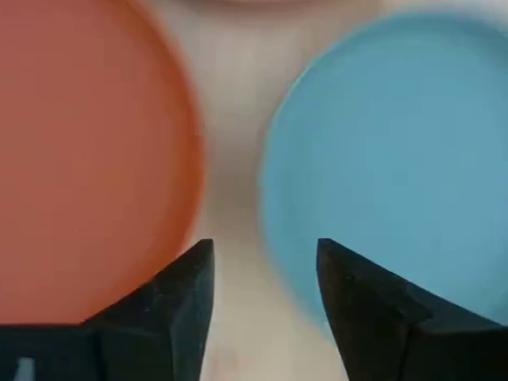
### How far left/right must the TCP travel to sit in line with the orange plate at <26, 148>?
left by 123 mm

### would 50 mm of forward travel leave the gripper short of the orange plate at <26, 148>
yes

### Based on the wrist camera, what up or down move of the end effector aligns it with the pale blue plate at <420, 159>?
up by 4 mm

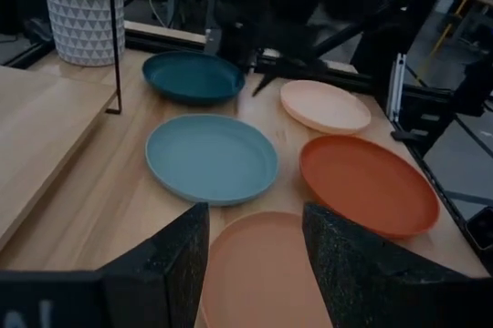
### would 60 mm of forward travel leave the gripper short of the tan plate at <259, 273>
yes

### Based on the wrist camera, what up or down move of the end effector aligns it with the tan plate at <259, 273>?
down by 151 mm

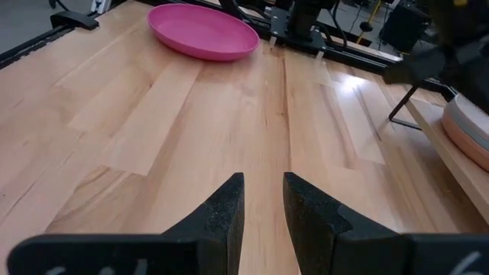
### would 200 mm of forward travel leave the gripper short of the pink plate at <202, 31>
yes

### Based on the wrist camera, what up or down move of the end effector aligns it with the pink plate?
up by 81 mm

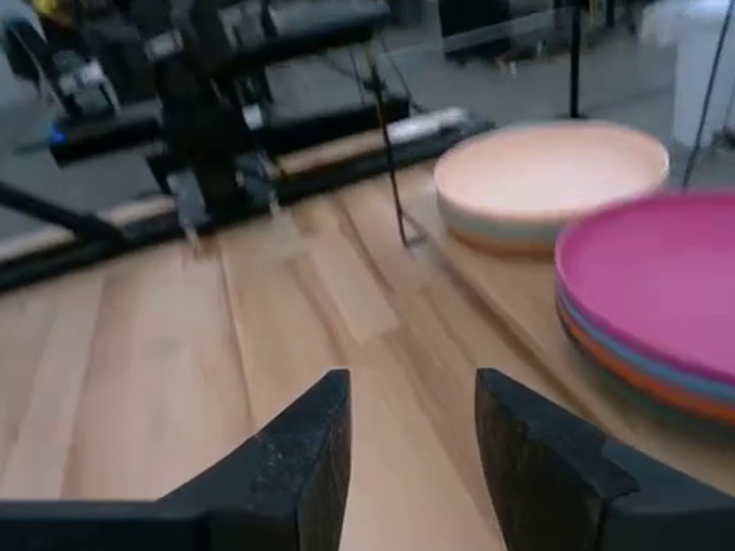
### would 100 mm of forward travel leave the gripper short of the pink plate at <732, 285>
yes

